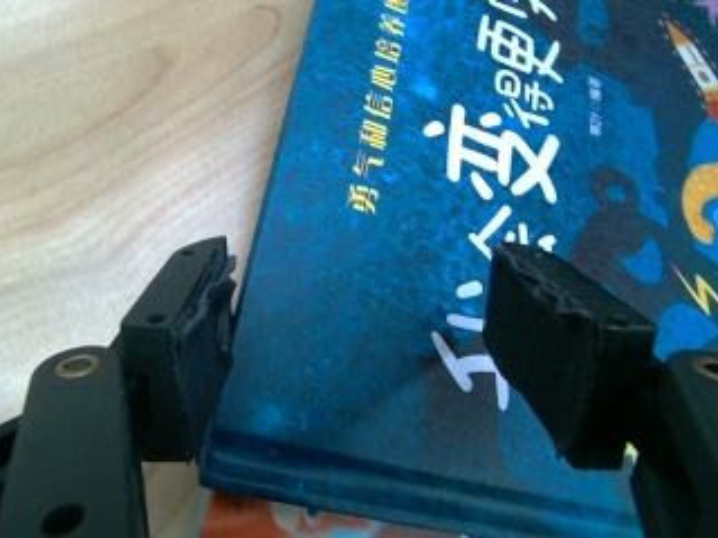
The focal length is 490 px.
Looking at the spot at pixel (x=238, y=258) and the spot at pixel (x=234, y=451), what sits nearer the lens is the spot at pixel (x=234, y=451).
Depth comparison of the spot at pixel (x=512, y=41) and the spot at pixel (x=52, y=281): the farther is the spot at pixel (x=512, y=41).
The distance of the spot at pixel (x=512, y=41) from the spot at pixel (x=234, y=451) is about 5.5 inches.
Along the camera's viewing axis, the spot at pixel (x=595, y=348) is 2.7 inches out.
